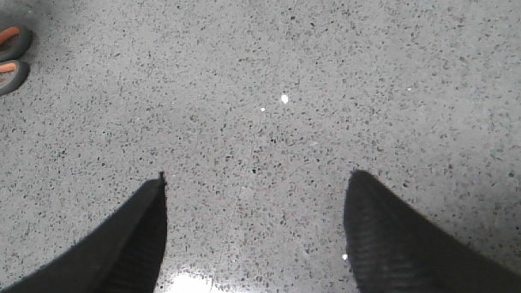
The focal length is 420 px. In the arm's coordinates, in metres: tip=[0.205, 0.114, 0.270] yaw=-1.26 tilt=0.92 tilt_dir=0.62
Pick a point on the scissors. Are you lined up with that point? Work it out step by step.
Scissors: pixel (2, 62)
Going straight down, the gripper lands at: (359, 263)
Error right in the image ≈ -0.318 m
Error up in the image ≈ 0.204 m
Image right, in the arm's axes = (cos(yaw), sin(yaw)) = (cos(-1.26), sin(-1.26)) = (0.306, -0.952)
Image up, in the arm's axes = (-sin(yaw), cos(yaw)) = (0.952, 0.306)
Move = error right × image right + error up × image up = -0.318 × (0.306, -0.952) + 0.204 × (0.952, 0.306) = (0.097, 0.365) m
New position = tip + move = (0.205, 0.114) + (0.097, 0.365) = (0.302, 0.479) m
Distance to move = √(0.097² + 0.365²) = 0.378 m
Lined up (within 0.02 m)? 0.378 ≥ 0.02, so no
